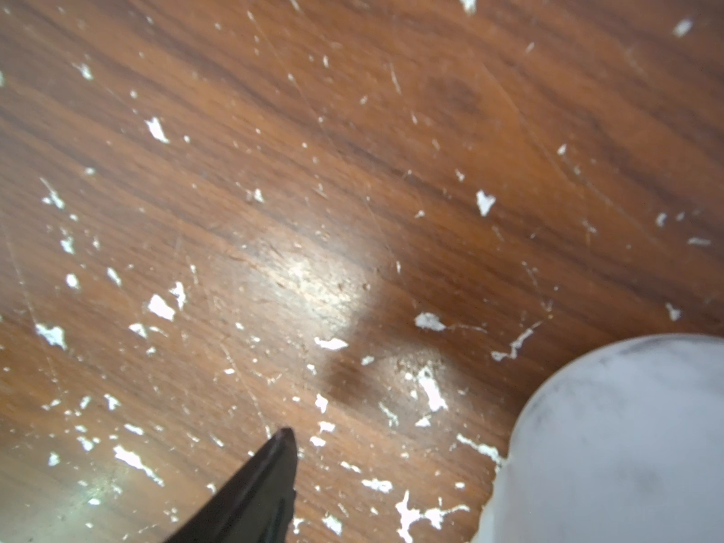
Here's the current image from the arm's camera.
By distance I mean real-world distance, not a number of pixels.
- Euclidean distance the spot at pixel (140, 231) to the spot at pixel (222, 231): 3.2 centimeters.
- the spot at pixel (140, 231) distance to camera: 11.1 centimeters.
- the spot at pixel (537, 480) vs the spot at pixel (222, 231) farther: The spot at pixel (222, 231).
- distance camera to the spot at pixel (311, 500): 13.0 centimeters.
